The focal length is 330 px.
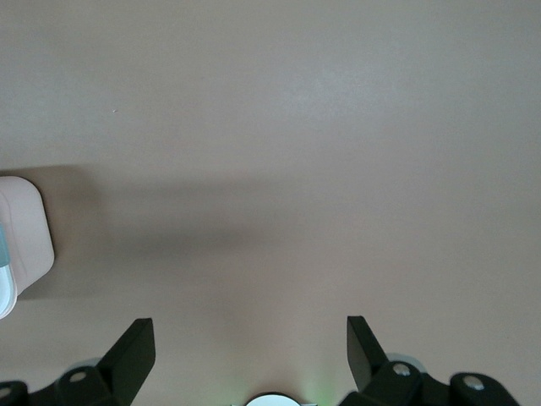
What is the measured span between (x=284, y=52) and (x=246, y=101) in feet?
0.332

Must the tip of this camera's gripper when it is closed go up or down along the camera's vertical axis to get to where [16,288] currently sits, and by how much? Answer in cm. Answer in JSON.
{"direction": "down", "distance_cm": 7.1}

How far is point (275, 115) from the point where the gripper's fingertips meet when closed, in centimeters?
45.2

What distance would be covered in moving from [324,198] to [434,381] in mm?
491

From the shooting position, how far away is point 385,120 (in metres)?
0.559

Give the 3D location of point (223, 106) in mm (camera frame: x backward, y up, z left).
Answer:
(-562, 167, 84)

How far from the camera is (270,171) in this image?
0.585 meters

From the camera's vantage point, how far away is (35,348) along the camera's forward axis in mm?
684

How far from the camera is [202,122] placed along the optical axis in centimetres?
56.9

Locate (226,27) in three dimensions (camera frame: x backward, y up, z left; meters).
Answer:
(-0.533, 0.290, 0.076)

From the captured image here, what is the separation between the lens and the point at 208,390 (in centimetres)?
69.4

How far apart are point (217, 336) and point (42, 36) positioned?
62.6 centimetres

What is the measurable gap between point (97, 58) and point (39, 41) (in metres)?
0.100

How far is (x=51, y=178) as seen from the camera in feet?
1.969

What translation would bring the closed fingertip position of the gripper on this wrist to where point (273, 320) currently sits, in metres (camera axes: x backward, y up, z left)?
(-0.487, -0.171, -0.013)

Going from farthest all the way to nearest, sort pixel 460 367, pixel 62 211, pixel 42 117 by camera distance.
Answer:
1. pixel 460 367
2. pixel 62 211
3. pixel 42 117

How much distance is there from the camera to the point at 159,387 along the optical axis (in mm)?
697

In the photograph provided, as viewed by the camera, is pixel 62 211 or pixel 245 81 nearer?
pixel 245 81

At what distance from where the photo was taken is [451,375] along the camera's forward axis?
66.6cm

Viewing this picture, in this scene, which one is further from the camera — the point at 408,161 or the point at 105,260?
the point at 105,260

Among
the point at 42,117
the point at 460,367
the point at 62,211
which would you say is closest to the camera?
the point at 42,117

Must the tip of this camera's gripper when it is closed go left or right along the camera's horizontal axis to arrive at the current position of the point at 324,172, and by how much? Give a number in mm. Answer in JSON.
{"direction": "right", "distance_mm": 103}

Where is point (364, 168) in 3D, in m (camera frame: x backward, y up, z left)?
(-0.578, 0.063, -0.163)

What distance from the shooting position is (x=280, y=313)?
647 mm

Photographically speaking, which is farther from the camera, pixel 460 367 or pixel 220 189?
pixel 460 367

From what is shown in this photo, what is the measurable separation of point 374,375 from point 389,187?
1.665ft

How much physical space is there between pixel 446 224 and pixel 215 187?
42.7cm
